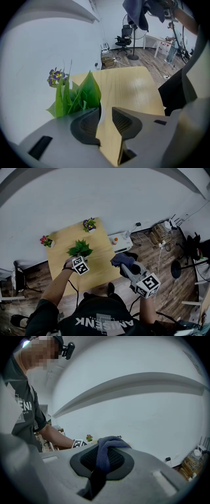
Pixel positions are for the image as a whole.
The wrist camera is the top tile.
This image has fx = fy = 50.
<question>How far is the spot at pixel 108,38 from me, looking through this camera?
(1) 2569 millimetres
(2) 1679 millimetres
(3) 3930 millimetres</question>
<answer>2</answer>
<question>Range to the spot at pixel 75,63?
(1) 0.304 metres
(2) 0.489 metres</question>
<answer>2</answer>
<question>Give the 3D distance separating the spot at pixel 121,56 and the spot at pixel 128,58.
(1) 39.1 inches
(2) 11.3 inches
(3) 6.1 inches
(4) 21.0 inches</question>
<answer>2</answer>
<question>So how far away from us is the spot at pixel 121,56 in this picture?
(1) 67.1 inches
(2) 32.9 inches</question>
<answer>1</answer>
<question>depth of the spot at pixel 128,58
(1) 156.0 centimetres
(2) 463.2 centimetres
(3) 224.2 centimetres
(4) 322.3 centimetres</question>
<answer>1</answer>
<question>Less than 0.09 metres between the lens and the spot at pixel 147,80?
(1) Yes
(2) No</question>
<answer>2</answer>
